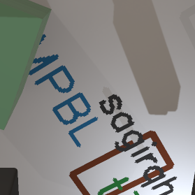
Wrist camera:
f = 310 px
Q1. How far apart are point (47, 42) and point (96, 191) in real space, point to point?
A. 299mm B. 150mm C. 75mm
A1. C

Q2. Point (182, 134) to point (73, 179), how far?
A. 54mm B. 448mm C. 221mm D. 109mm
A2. A

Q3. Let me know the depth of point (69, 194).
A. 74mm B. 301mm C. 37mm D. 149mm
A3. D

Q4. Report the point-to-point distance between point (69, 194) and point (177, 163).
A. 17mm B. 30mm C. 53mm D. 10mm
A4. C

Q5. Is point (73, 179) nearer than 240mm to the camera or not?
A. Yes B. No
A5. A

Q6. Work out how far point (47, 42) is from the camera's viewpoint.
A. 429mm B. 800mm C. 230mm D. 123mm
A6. D

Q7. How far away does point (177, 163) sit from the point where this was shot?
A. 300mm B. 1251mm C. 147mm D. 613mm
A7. C

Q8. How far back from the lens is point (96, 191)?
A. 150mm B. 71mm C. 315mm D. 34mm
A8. A

